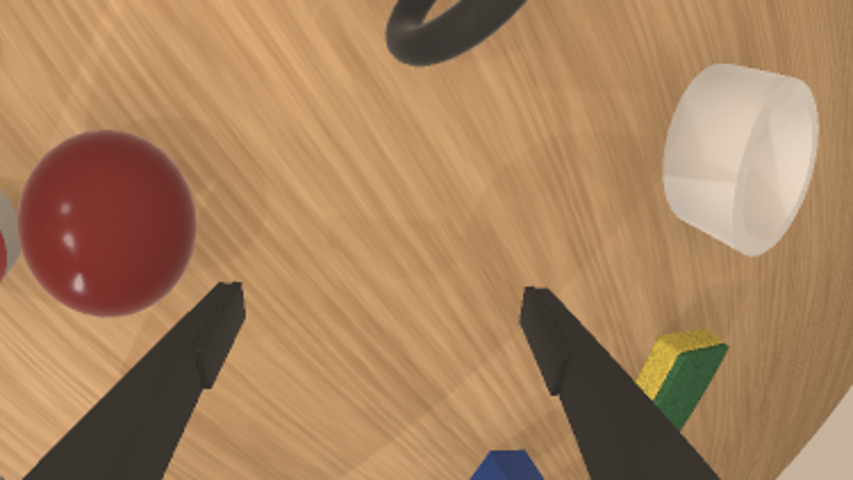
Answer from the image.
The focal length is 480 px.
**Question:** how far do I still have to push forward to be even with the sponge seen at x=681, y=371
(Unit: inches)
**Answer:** 4.0 inches

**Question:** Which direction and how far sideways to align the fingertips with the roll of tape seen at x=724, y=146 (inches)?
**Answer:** 6.1 inches right

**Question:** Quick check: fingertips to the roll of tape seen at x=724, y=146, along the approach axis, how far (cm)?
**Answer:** 7.5 centimetres

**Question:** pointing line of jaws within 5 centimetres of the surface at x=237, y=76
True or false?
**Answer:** false

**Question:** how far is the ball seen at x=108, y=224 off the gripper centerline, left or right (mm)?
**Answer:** 68 millimetres left

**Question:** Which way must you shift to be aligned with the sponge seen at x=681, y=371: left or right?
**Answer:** right

